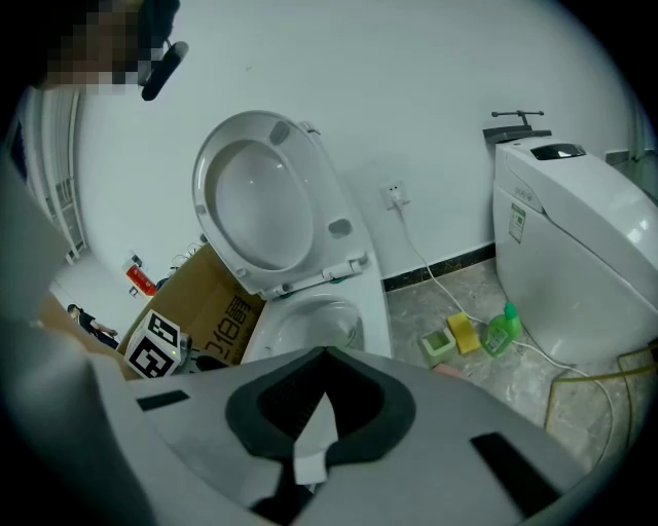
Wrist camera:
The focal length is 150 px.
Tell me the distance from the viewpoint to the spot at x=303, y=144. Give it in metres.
0.213 metres

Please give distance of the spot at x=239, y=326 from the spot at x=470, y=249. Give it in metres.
0.945 metres

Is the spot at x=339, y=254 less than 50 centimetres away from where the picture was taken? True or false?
true

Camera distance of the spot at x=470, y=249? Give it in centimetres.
52.8 centimetres

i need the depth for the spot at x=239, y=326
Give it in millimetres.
449 millimetres

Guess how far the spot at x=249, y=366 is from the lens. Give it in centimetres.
8.1 centimetres

